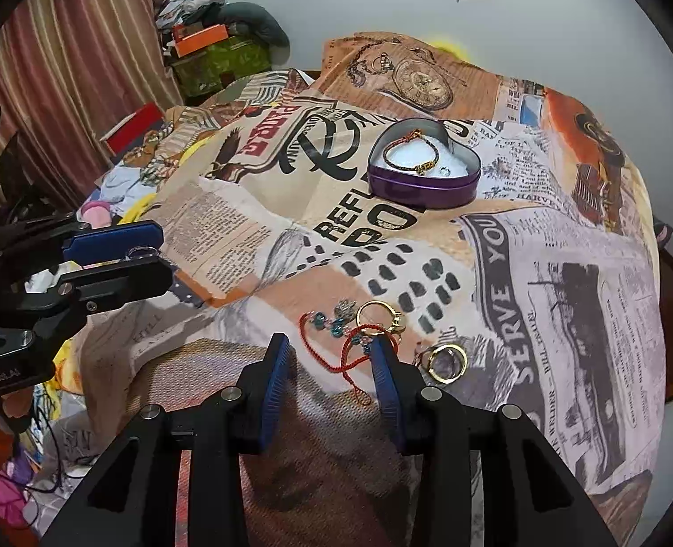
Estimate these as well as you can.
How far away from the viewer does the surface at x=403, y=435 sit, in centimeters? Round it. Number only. 7
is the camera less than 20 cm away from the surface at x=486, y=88 no
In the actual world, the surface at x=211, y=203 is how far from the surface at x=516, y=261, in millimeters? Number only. 257
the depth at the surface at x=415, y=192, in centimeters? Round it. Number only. 22
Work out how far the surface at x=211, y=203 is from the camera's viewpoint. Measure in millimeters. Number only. 233
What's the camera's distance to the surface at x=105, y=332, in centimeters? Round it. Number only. 15
